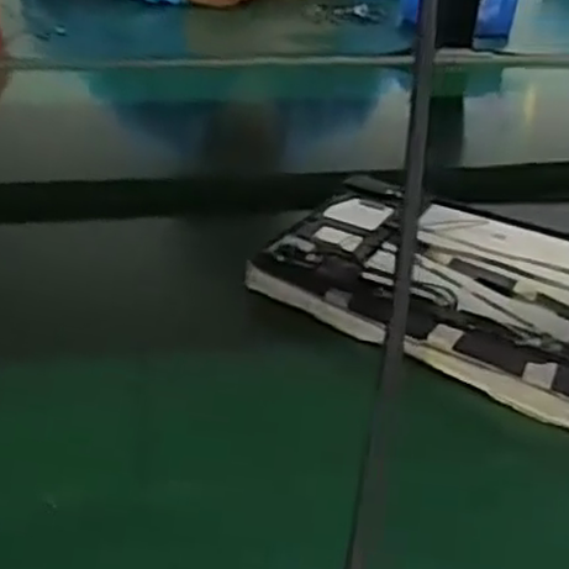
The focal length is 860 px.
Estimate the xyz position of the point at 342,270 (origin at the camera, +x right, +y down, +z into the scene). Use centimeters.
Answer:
(3.7, -0.9, 55.2)

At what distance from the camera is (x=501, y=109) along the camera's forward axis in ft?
9.213

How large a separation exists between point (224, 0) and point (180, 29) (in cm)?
6.9

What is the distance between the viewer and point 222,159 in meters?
1.376

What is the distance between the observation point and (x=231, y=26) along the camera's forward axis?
114.4cm

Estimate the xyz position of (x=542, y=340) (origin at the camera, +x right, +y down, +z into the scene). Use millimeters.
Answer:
(147, 32, 495)

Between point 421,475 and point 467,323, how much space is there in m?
0.111

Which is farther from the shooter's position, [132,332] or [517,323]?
[132,332]

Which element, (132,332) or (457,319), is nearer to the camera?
(457,319)

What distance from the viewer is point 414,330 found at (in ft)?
1.674

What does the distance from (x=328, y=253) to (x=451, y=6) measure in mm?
512

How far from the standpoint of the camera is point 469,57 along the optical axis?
102.4 centimetres

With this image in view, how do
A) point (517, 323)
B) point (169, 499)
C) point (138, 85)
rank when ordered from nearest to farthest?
point (169, 499), point (517, 323), point (138, 85)

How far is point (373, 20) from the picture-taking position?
3.673ft

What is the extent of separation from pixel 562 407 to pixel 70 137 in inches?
50.26

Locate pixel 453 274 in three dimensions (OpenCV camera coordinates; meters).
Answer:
(0.109, -0.006, 0.558)

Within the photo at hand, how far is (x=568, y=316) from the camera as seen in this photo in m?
0.521

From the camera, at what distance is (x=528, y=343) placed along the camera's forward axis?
19.41 inches

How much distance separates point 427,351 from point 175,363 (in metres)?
0.174

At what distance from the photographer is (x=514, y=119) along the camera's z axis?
2785mm

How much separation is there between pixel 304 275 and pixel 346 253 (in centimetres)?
3.3

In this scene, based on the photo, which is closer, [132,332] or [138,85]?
[132,332]

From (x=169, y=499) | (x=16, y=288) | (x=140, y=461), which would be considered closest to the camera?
(x=169, y=499)
